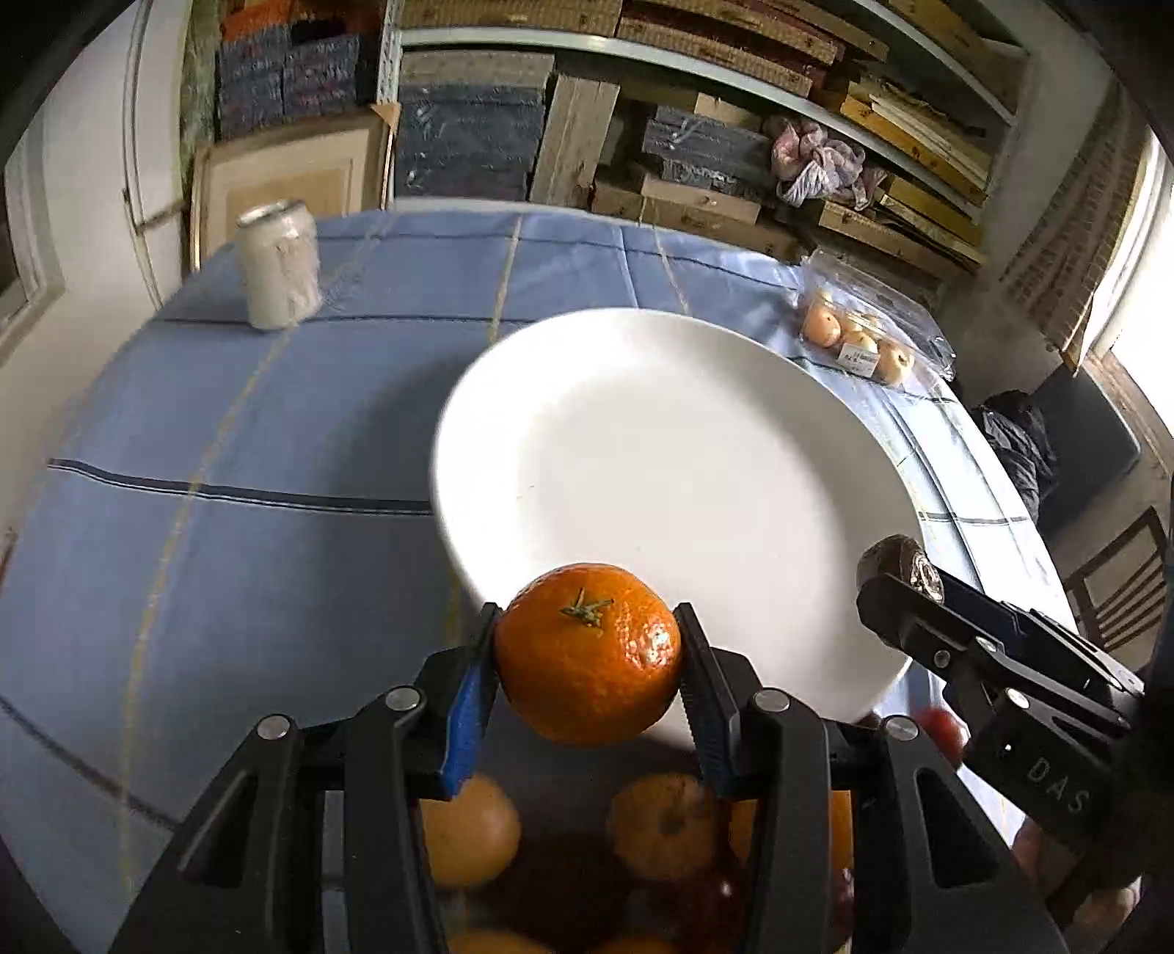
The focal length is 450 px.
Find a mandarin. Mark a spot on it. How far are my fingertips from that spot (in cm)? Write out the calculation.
Where the fingertips would meet: pixel (589, 617), depth ≈ 13.1 cm
Mandarin: pixel (585, 647), depth ≈ 9.0 cm
Ahead = object depth - fingertip depth = 9.0 - 13.1 = -4.1 cm
Right of the fingertips ≈ -0.1 cm
Down from the fingertips ≈ -0.4 cm
Straight-line distance = √(ahead² + right² + down²) = √((-4.1)² + (-0.1)² + (-0.4)²) = 4.1 cm
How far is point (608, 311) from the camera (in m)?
0.261
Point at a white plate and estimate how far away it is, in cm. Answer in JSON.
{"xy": [658, 445], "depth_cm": 24.4}
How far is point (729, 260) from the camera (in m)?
0.457
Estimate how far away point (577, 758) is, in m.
0.147
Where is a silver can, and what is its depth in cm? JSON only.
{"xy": [275, 236], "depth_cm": 20.6}
